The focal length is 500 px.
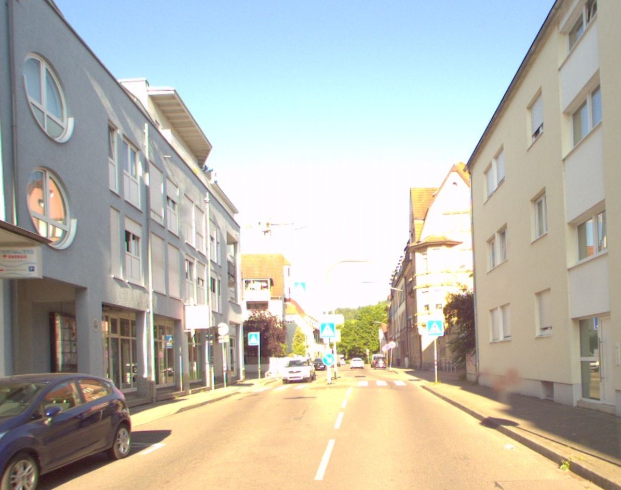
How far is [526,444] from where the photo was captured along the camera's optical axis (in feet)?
24.2

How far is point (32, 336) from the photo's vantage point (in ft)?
51.3

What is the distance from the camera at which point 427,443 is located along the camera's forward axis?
786cm

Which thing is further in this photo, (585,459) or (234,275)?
(234,275)

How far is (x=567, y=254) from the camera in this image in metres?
12.0

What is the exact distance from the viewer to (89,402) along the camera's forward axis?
7754 mm

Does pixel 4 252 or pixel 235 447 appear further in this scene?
pixel 4 252

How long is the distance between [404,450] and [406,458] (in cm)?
53

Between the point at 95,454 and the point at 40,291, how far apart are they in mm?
8652

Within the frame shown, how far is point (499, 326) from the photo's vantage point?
17.7 metres

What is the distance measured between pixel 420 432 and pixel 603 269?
528cm

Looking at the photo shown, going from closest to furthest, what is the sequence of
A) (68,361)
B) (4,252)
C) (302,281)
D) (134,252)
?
(4,252) → (68,361) → (134,252) → (302,281)

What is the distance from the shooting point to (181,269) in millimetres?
24046

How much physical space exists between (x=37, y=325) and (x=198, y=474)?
11624 millimetres

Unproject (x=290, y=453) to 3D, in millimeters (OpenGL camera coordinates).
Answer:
(-318, -3142, -7412)

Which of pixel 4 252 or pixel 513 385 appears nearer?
pixel 4 252

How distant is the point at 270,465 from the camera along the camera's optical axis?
6568 mm

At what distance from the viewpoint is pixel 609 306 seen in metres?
9.73

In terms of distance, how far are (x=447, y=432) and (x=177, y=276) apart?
1690 cm

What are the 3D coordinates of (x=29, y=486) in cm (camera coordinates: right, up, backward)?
(-333, -285, -609)

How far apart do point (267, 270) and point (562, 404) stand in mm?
60082

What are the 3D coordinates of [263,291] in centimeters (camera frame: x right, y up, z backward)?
(-567, -597, -6555)

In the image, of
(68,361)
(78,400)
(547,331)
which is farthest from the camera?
(68,361)
